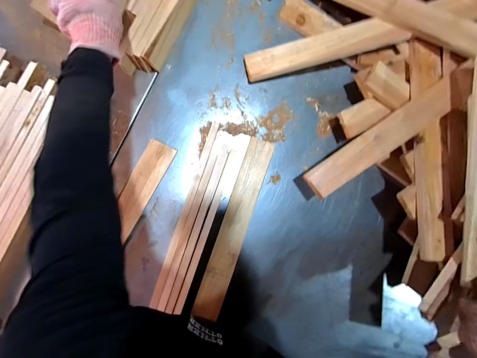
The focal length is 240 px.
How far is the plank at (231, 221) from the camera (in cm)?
51.8
